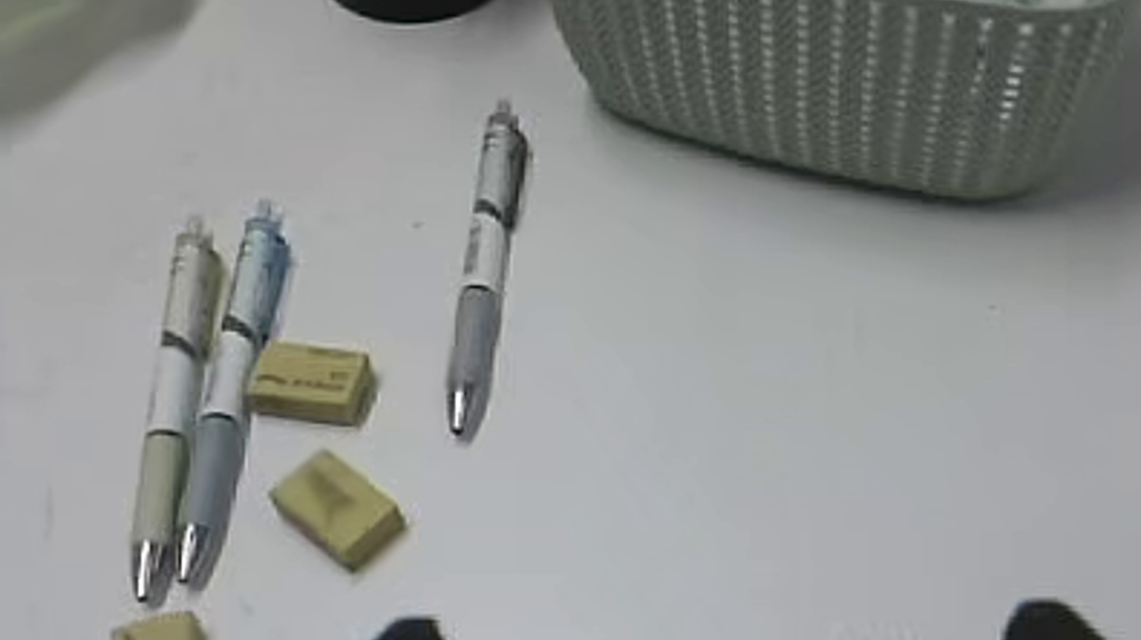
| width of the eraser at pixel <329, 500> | 2.1 centimetres. |
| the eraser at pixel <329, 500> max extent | 3.3 centimetres. |
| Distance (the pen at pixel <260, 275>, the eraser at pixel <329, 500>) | 9.4 centimetres. |
